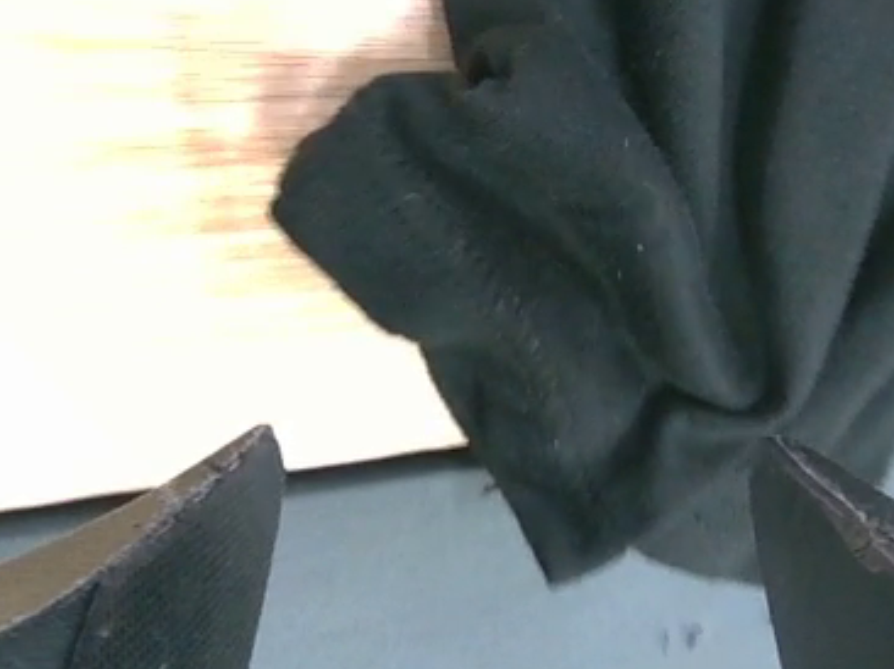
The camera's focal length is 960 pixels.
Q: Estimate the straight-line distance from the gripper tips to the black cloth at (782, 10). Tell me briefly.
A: The distance from the fingertips to the black cloth at (782, 10) is 10.4 cm.
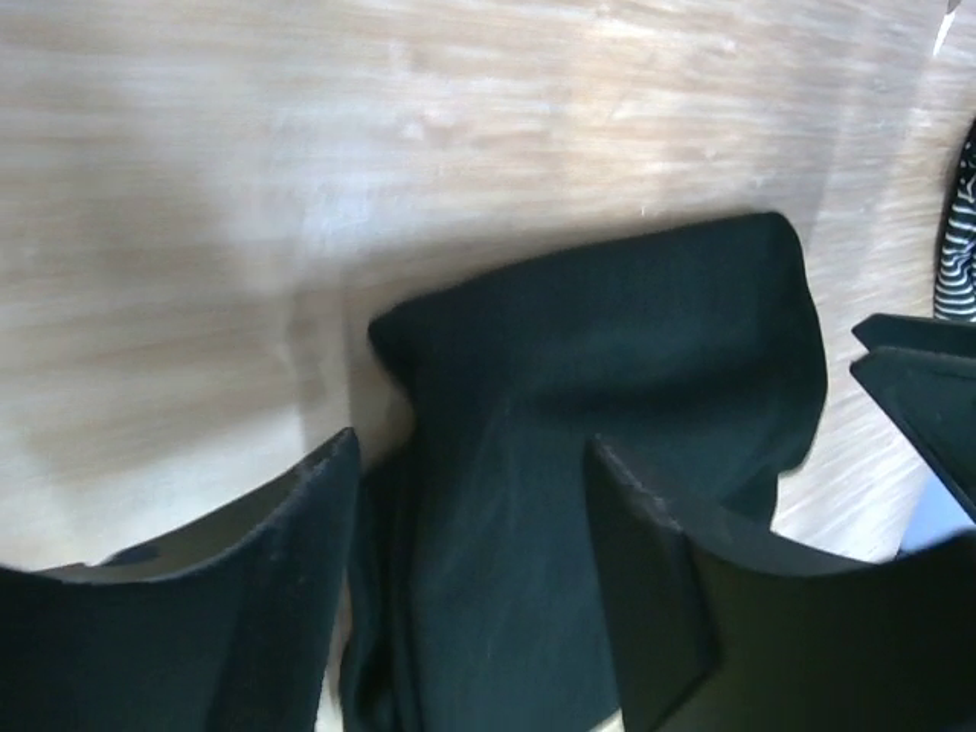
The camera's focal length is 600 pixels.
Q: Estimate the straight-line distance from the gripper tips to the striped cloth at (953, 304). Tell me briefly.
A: The distance from the fingertips to the striped cloth at (953, 304) is 42.5 cm.
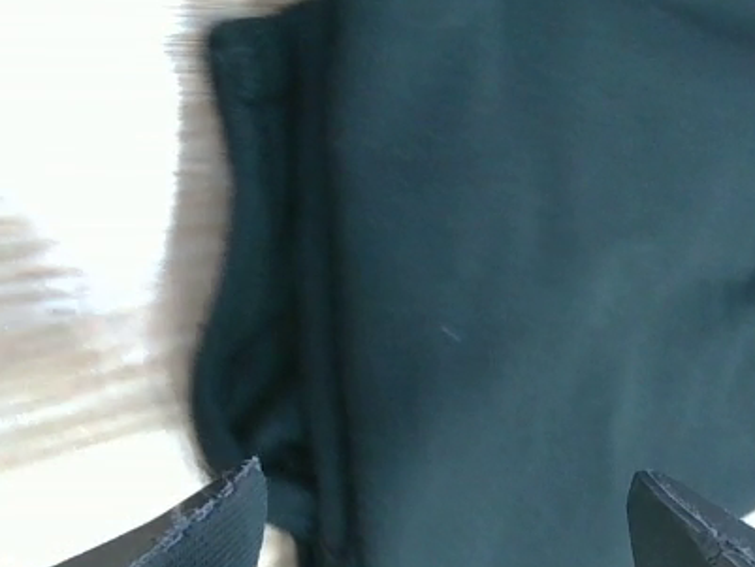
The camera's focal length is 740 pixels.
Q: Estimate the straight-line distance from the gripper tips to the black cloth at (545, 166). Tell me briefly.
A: The distance from the fingertips to the black cloth at (545, 166) is 7.3 cm.
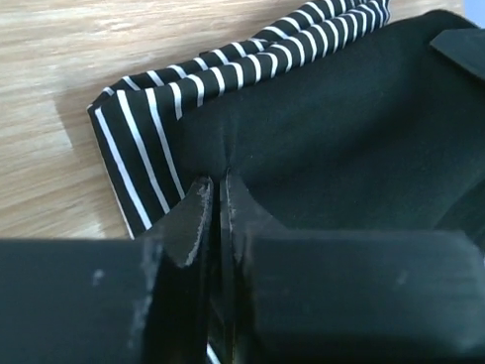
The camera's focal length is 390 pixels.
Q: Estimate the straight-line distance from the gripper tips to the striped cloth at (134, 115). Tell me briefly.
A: The distance from the fingertips to the striped cloth at (134, 115) is 3.9 cm.
